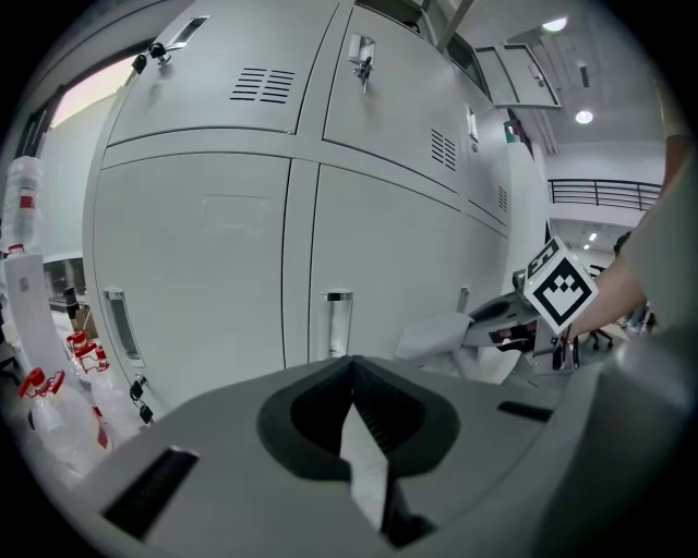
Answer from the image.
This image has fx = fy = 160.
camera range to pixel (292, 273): 6.9 inches
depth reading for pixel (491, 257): 13.7 inches
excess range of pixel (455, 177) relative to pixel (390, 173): 2.0 inches
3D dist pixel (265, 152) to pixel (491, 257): 19.9 inches
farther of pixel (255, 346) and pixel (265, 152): pixel (255, 346)
